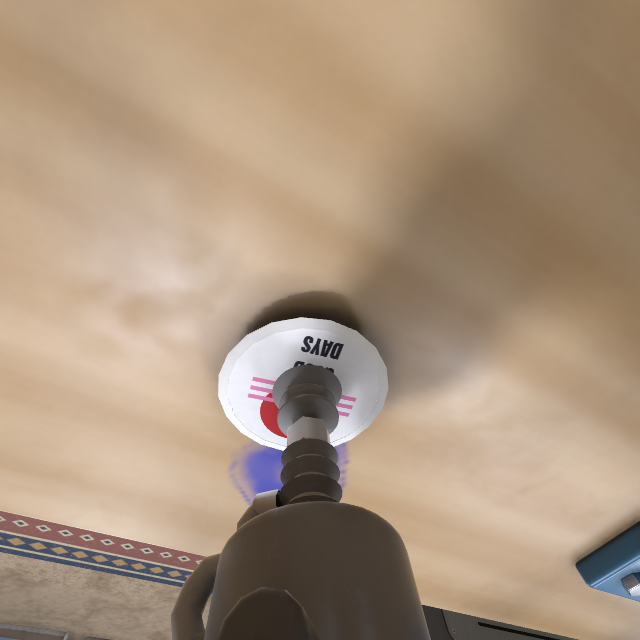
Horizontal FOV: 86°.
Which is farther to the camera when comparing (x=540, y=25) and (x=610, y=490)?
(x=610, y=490)

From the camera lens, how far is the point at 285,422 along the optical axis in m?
0.108

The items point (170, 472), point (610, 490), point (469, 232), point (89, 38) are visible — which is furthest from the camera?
point (610, 490)

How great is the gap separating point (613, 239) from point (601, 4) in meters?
0.065

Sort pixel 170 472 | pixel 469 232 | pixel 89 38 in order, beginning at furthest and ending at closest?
pixel 170 472 → pixel 469 232 → pixel 89 38

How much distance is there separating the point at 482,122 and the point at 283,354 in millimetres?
90

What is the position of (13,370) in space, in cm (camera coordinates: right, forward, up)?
(-11.2, 12.5, -1.8)

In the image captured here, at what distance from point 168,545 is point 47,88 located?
20.2 centimetres

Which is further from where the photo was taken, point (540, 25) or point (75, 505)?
point (75, 505)

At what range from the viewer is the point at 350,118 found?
0.305 ft

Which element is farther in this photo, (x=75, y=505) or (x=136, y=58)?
(x=75, y=505)

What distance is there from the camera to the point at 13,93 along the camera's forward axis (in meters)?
0.086

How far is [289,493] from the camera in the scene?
0.084 meters

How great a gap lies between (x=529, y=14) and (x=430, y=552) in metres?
0.240

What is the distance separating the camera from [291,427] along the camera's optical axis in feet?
0.339

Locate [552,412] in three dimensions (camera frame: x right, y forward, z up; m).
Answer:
(0.102, 0.150, -0.041)

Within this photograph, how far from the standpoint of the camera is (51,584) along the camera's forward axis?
1661mm

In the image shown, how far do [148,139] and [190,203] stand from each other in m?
0.019

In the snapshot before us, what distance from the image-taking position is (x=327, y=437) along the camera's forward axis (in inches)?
3.98

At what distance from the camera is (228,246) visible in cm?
10.8

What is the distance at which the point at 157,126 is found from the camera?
9.1 cm

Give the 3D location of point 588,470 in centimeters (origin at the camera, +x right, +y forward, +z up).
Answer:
(13.4, 17.1, -7.5)
